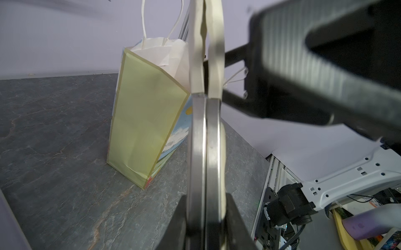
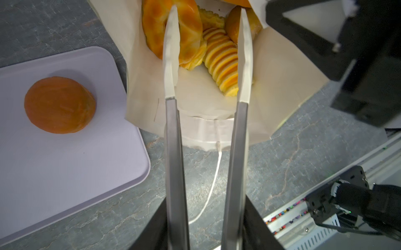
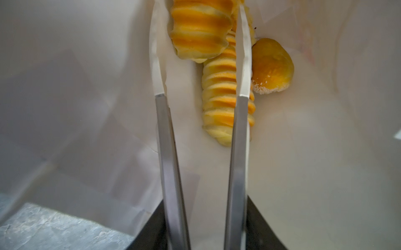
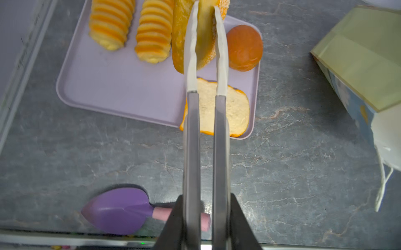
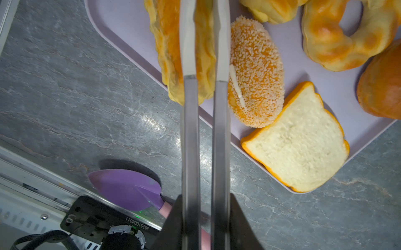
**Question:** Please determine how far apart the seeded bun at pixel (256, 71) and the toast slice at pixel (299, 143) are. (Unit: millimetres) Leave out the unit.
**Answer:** 124

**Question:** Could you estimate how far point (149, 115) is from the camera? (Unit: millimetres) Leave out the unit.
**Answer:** 189

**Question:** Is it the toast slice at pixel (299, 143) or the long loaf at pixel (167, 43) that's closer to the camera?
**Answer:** long loaf

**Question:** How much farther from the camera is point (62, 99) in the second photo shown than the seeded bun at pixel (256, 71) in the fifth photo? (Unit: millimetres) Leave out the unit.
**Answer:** 107

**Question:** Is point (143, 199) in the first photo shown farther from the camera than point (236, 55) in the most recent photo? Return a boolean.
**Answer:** True

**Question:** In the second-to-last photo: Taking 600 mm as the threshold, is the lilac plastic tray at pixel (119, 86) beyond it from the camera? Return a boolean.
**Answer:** False

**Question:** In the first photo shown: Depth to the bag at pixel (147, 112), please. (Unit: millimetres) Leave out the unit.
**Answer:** 230

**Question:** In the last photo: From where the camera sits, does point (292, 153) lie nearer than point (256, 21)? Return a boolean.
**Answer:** False

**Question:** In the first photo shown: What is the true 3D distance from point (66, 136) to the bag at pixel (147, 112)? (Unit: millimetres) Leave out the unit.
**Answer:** 260

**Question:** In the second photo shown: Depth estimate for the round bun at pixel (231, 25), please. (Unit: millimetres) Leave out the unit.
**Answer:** 245

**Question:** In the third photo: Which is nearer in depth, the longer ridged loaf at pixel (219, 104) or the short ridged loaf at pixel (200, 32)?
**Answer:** short ridged loaf

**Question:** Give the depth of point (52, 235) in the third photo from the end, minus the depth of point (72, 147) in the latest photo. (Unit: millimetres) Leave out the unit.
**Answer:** -62

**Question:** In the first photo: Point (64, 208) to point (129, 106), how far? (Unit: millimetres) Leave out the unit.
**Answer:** 215

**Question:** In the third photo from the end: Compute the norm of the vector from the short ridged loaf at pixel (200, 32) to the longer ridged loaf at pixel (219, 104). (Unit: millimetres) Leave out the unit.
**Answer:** 80

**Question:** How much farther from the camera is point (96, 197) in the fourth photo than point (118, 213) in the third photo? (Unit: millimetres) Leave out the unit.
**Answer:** 77

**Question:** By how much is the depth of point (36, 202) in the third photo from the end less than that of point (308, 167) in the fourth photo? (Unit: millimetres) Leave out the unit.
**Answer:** 215

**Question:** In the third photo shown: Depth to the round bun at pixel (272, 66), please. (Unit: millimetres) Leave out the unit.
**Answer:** 172

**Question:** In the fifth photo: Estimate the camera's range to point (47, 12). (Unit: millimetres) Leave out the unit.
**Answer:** 149

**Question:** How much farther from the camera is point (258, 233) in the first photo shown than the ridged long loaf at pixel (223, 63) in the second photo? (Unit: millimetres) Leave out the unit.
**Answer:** 156

